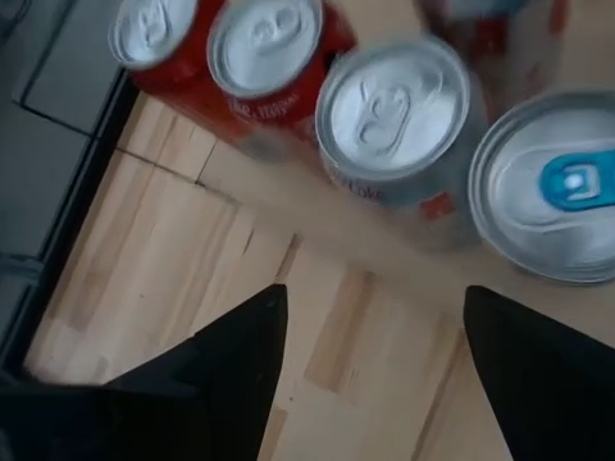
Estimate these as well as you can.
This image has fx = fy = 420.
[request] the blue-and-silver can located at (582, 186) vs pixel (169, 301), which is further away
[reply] Pixel (169, 301).
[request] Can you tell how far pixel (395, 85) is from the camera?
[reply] Approximately 14.4 cm.
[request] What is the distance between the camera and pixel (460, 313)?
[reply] Approximately 25.7 cm.
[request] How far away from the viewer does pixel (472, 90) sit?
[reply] Approximately 13.7 cm.
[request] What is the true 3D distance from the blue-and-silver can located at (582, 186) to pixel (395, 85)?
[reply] Approximately 7.0 cm.
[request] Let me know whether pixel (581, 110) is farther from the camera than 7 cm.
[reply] Yes.
